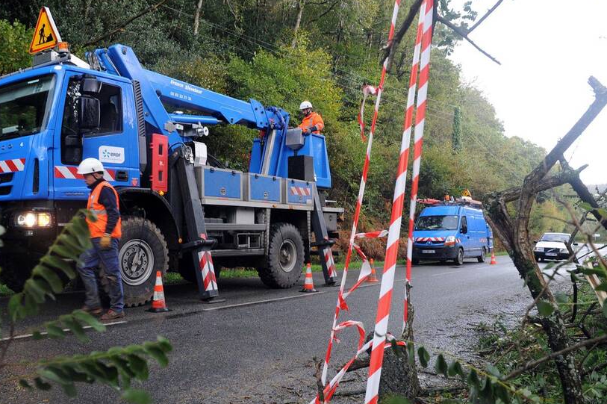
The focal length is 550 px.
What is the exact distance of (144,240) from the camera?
757cm

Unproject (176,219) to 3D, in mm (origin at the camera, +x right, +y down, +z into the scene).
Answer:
(-1909, 271, 8283)

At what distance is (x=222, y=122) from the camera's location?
33.9 ft

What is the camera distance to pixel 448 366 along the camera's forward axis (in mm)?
1758

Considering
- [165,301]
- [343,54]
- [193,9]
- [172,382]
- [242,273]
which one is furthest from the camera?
[343,54]

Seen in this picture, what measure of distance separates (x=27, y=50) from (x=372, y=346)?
12.1 meters

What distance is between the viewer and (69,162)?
7.00 metres

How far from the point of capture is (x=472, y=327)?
6756 millimetres

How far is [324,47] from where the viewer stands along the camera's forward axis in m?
30.4

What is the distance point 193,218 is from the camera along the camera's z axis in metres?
8.16

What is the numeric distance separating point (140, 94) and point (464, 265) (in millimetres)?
13962

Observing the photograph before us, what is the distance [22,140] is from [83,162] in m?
1.04

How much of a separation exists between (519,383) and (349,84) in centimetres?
2631

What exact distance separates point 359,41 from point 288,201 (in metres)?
25.3

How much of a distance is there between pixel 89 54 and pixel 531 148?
184 feet

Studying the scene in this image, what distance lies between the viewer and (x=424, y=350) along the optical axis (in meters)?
1.88

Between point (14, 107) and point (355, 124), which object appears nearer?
point (14, 107)

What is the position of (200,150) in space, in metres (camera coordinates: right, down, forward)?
(-1.69, -0.84, 9.07)

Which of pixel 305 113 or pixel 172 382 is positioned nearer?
pixel 172 382

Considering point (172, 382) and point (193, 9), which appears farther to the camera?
point (193, 9)

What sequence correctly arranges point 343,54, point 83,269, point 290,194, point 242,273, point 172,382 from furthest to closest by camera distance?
point 343,54
point 242,273
point 290,194
point 83,269
point 172,382

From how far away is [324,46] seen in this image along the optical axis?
30.7 metres

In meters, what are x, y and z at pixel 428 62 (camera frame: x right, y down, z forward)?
(0.65, -0.73, 2.95)
